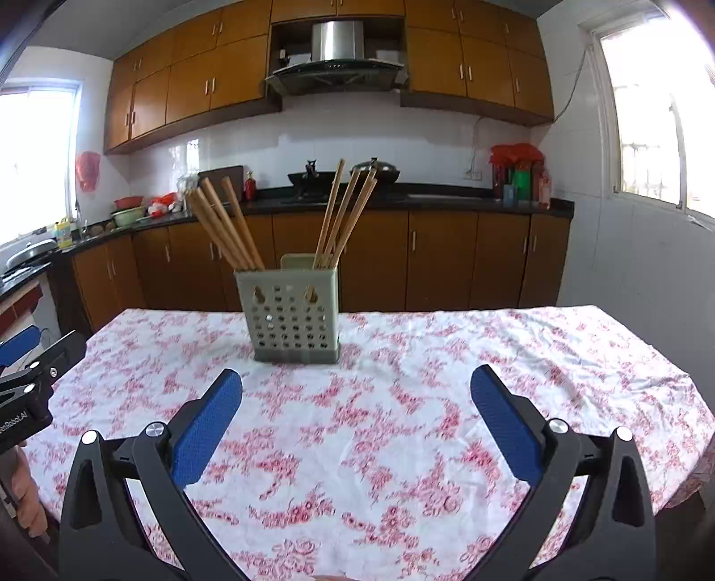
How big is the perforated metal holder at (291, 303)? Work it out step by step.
Physical span ≈ 15.0 cm
Edges: (285, 255), (288, 362)
Span in pixels = √((288 − 285)² + (362 − 255)²) = 107 px
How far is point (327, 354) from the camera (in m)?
0.370
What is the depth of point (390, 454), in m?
0.232
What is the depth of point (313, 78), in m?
1.324
